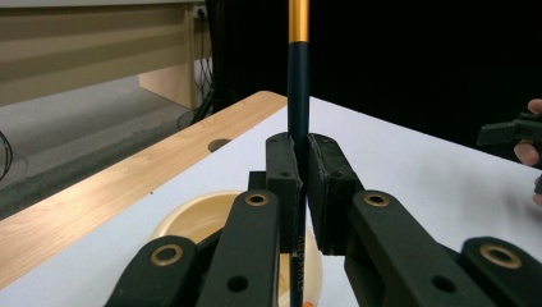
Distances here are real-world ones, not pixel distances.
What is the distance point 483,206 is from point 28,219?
537mm

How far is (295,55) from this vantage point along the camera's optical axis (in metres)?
0.096

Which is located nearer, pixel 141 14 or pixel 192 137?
pixel 192 137

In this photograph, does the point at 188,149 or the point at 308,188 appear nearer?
the point at 308,188

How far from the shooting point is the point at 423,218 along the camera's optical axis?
33.0cm

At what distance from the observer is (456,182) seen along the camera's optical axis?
0.396 metres

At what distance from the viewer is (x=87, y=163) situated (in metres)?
1.346

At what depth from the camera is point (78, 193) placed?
32.3 centimetres

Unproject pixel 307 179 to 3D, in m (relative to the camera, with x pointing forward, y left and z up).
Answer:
(0.101, -0.014, -0.010)

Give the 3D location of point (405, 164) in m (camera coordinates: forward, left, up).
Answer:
(0.421, -0.208, -0.018)

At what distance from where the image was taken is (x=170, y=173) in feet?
1.233

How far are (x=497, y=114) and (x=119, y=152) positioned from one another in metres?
1.568

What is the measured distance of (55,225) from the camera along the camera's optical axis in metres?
0.284

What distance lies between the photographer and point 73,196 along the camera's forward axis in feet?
1.048

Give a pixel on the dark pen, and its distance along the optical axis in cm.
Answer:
(298, 128), 10.0 cm

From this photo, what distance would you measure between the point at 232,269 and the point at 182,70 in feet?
6.170

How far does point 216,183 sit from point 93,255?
5.60 inches
